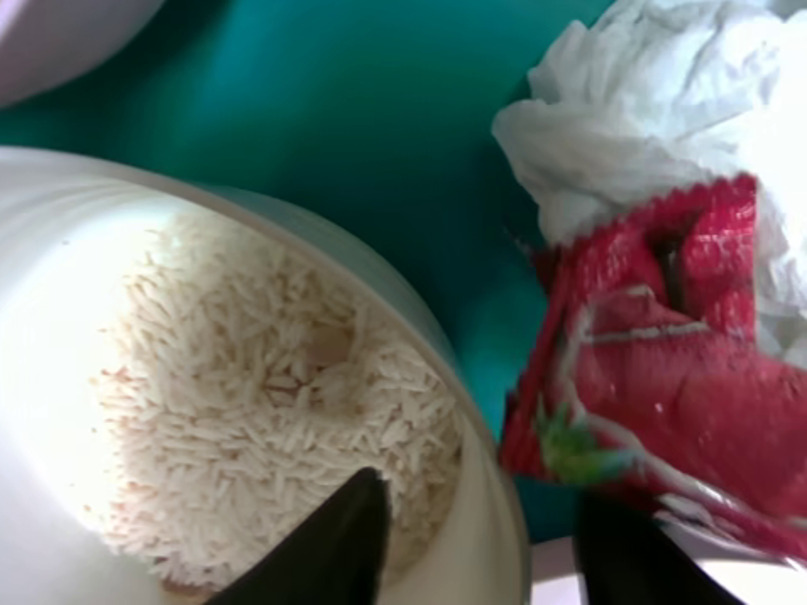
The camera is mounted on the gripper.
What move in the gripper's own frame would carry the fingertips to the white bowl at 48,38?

5.5 cm left / 7.2 cm up / 0.7 cm forward

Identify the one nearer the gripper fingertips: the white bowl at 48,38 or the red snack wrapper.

the red snack wrapper

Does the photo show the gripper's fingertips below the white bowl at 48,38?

yes

